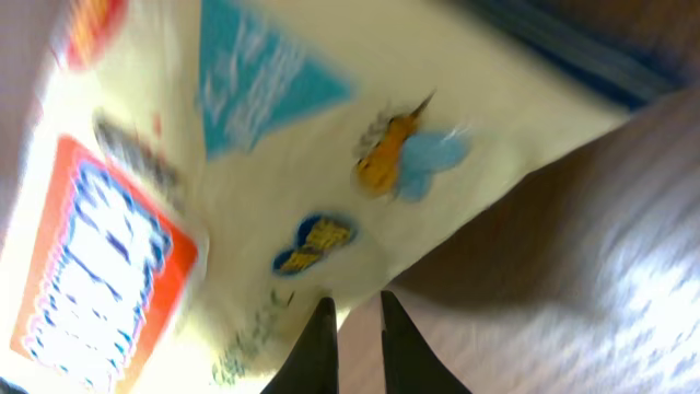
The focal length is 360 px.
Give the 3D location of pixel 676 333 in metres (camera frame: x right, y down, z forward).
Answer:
(0.076, 0.032, 0.081)

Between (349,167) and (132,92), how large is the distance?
4.4cm

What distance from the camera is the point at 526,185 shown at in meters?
0.085

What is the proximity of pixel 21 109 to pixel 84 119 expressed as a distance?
143mm

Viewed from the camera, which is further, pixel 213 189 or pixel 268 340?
pixel 268 340

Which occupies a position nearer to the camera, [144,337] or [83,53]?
[83,53]

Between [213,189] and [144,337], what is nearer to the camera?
[213,189]

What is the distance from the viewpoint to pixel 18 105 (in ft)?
0.552

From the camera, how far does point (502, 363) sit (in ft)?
0.330

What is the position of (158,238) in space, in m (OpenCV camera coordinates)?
(-0.041, 0.009, 0.077)

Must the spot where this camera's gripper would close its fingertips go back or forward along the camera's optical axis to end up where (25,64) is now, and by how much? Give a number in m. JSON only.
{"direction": "forward", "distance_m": 0.062}

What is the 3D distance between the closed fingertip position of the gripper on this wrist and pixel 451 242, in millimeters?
36

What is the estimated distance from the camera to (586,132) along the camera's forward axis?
0.250 ft

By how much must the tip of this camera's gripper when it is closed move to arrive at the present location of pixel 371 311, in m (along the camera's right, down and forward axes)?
(0.008, 0.002, 0.019)

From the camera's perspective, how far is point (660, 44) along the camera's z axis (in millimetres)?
69

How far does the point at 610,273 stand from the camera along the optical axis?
0.273 feet

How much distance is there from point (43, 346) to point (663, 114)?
0.551 feet

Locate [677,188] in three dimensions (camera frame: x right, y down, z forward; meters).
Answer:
(0.070, -0.001, 0.074)

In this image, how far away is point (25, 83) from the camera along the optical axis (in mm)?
161

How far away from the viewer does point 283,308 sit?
9.0 centimetres

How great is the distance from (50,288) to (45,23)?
0.384 feet

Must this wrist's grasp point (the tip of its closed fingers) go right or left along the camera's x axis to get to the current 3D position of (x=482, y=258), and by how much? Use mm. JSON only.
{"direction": "right", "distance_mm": 37}

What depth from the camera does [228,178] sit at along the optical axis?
0.072 meters

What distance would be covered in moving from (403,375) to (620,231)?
0.061m

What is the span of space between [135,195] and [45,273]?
0.042 m
